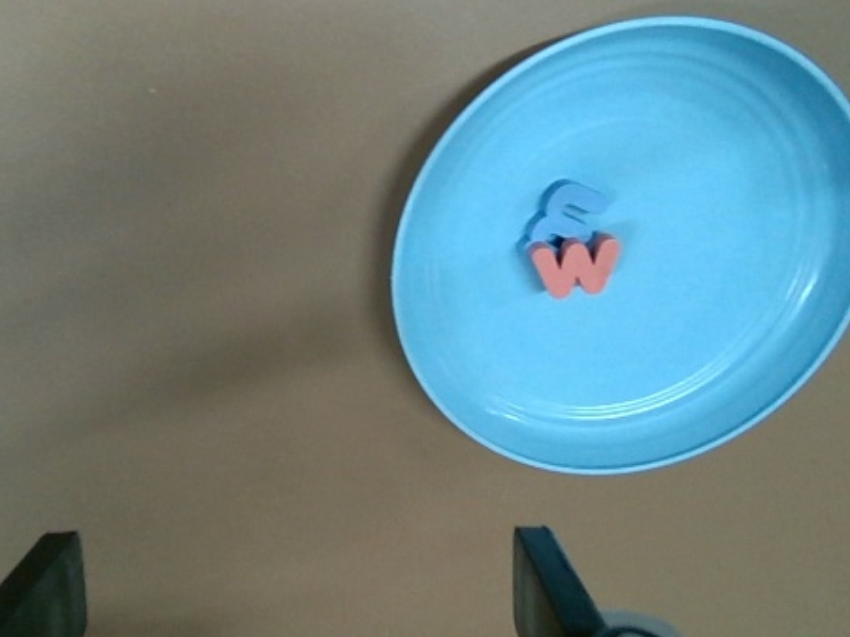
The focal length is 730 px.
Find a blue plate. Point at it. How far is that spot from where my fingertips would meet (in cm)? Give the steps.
Where the fingertips would meet: at (301, 539), depth ≈ 16.4 cm
Blue plate: at (722, 140), depth ≈ 29.6 cm
Ahead = object depth - fingertip depth = 29.6 - 16.4 = 13.2 cm
Right of the fingertips ≈ 16.3 cm
Down from the fingertips ≈ -11.5 cm
Total distance = √(ahead² + right² + down²) = √(13.2² + 16.3² + (-11.5)²) = 23.9 cm
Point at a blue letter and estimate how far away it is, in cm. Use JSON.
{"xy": [566, 210], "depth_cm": 30.4}
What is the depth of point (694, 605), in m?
0.40
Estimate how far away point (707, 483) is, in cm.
36.8
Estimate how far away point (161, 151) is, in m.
0.30
